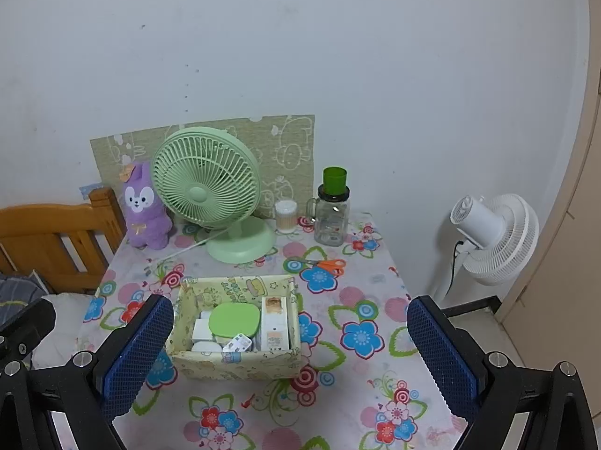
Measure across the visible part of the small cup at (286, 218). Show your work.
Real span ≈ 8.4 cm
Edge pixels: (286, 199), (286, 232)
Span in the image = 232 - 199 = 33 px
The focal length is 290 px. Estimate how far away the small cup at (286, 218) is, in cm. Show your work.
Depth = focal length * real span / span in the image = 290 * 8.4 / 33 = 73.8 cm
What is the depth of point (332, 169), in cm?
61.7
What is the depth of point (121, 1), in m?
0.430
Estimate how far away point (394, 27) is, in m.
0.533
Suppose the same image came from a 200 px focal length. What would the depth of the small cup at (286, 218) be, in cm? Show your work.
Depth = focal length * real span / span in the image = 200 * 8.4 / 33 = 50.9 cm
